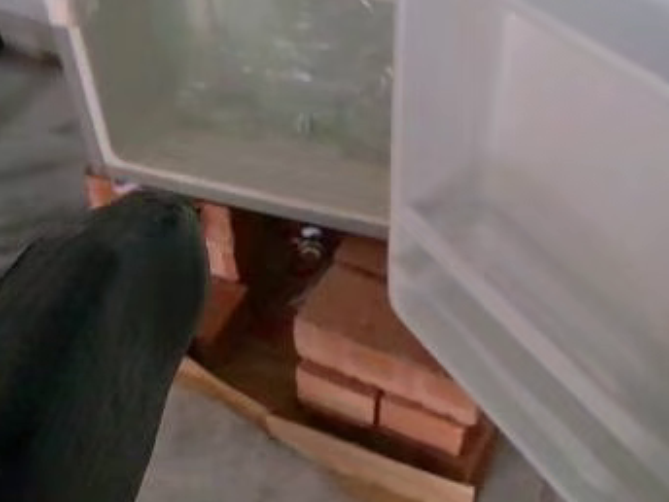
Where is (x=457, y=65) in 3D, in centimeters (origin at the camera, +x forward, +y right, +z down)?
(54.5, 8.7, -13.1)

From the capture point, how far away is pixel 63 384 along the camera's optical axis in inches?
2.70

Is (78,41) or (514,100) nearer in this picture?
(514,100)

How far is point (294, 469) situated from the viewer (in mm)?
917

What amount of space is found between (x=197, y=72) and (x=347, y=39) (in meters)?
0.209

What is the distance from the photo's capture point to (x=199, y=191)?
90.9 centimetres

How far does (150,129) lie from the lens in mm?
939

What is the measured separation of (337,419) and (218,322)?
0.200 m

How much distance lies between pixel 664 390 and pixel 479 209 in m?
0.203

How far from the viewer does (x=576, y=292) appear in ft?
1.950

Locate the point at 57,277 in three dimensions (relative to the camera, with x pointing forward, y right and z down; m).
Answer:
(0.076, -0.026, 0.002)

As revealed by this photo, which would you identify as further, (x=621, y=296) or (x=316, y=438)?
(x=316, y=438)

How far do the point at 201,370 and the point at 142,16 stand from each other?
1.327 ft

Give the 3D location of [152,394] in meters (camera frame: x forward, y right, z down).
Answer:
(0.090, -0.020, 0.015)

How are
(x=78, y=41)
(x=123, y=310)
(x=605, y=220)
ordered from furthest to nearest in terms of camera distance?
(x=78, y=41) > (x=605, y=220) > (x=123, y=310)

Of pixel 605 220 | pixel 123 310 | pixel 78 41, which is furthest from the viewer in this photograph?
pixel 78 41

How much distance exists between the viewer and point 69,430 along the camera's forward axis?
70 millimetres

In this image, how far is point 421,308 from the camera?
66.8 centimetres

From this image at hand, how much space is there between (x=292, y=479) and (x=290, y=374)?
129 mm

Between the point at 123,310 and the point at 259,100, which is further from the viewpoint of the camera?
the point at 259,100

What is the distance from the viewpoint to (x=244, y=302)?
1.020 m

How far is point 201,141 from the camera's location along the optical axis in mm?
941
